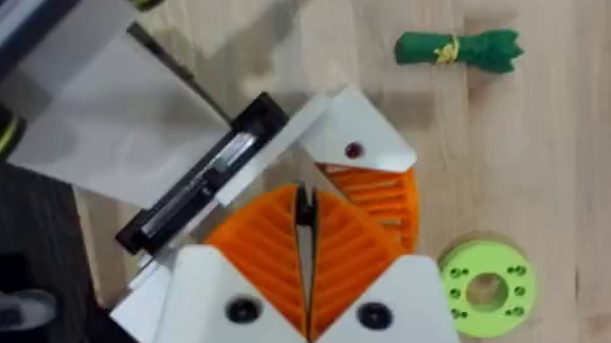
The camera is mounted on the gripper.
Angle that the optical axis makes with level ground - 82 degrees
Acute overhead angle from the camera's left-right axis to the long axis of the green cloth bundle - 1 degree
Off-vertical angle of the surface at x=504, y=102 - 90 degrees
